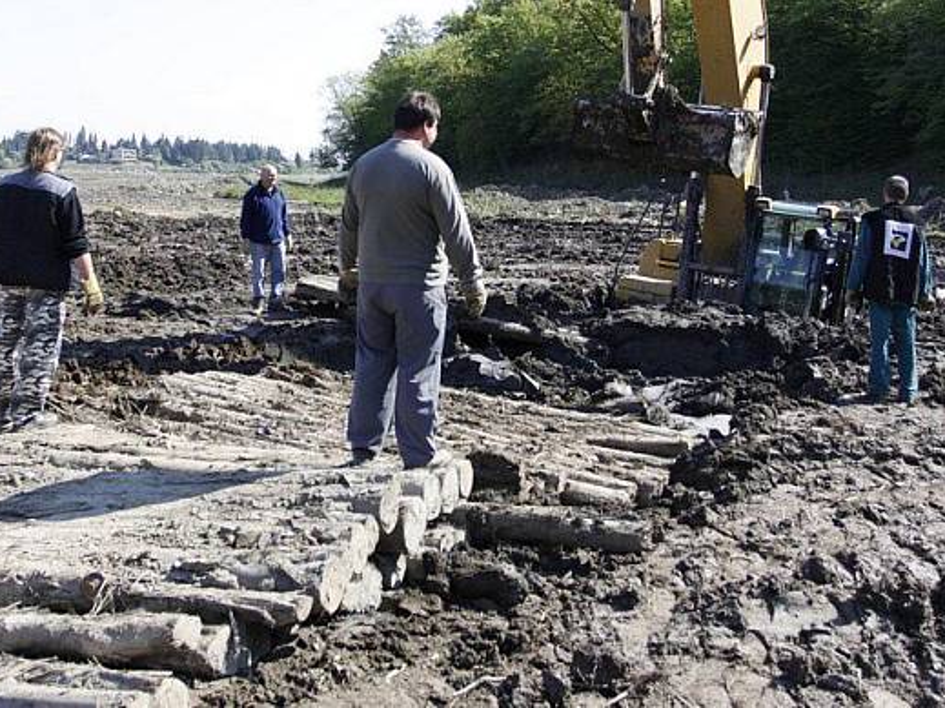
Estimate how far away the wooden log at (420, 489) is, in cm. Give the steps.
Edge pixels: (427, 470), (427, 520)
True size ≈ 22.0 cm
Size in the image = 520 − 470 = 50 px
Focal length ≈ 1260 px
Depth = focal length × true size ÷ size in the image = 1260 × 22.0 ÷ 50 = 554.4 cm
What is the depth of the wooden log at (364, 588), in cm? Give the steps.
Edge pixels: (366, 564), (366, 612)
True size ≈ 18.9 cm
Size in the image = 612 − 564 = 48 px
Depth = focal length × true size ÷ size in the image = 1260 × 18.9 ÷ 48 = 496.1 cm
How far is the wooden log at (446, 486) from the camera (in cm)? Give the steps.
Edge pixels: (443, 466), (452, 511)
True size ≈ 21.0 cm
Size in the image = √((452 − 443)² + (511 − 466)²) = 46 px
Depth = focal length × true size ÷ size in the image = 1260 × 21.0 ÷ 46 = 575.2 cm
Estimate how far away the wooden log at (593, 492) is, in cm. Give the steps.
Edge pixels: (560, 491), (634, 501)
True size ≈ 39.4 cm
Size in the image = √((634 − 560)² + (501 − 491)²) = 75 px
Depth = focal length × true size ÷ size in the image = 1260 × 39.4 ÷ 75 = 661.9 cm
